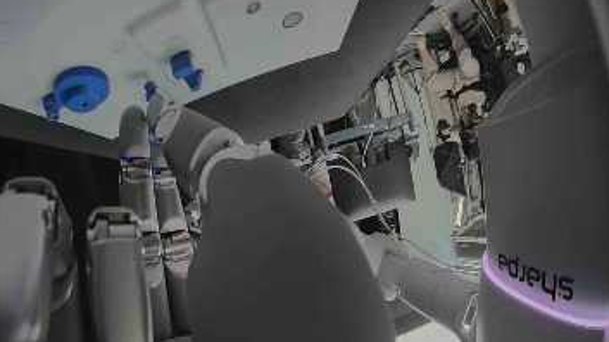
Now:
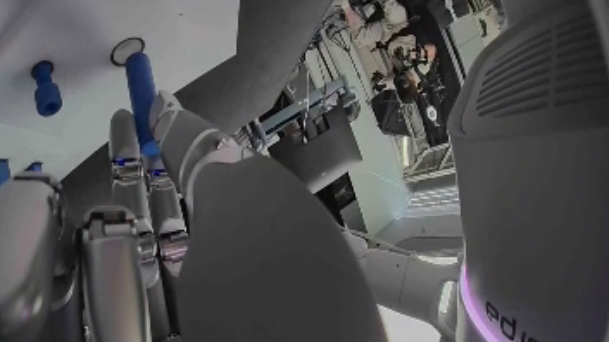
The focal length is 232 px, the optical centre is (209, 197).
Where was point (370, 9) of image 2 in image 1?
[445, 55]
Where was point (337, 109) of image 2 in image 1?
[399, 144]
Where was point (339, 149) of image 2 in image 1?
[394, 183]
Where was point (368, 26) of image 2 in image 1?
[441, 72]
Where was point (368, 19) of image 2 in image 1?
[441, 65]
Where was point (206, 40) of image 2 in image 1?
[325, 32]
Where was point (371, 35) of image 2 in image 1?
[443, 81]
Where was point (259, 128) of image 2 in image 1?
[323, 140]
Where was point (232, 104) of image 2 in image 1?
[319, 95]
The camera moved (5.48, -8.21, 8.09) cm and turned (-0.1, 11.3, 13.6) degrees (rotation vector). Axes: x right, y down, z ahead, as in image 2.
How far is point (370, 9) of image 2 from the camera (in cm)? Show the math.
Same point in image 1: (445, 55)
Lens distortion: too large to triangulate
Estimated depth ~ 190.9 cm
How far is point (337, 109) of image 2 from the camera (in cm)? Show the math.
Same point in image 1: (399, 144)
Lens distortion: too large to triangulate
Estimated depth ~ 137.8 cm
